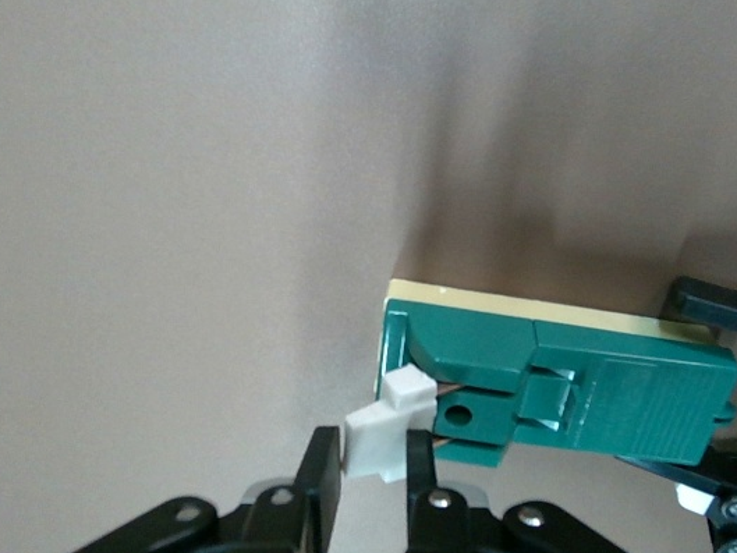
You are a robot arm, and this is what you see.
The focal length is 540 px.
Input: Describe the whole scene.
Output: Black gripper fingers reach in from the bottom edge, on either side of a small white plastic piece, in front of a plain greyish surface. Next to it is a green plastic item with a pale yellow strip along its top edge, and more black mechanical parts show at the right. Soft brownish shadows fall on the surface above the green item.
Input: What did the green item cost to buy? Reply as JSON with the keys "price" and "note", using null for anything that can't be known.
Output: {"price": null, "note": "The photo can't show what it cost."}
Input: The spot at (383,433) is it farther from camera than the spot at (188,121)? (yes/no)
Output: No.
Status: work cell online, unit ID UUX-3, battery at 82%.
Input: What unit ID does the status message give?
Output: UUX-3
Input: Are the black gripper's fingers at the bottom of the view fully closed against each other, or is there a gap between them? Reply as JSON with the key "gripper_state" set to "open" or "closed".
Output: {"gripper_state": "open"}
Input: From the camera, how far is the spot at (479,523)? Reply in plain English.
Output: Somewhere near 113 millimeters.
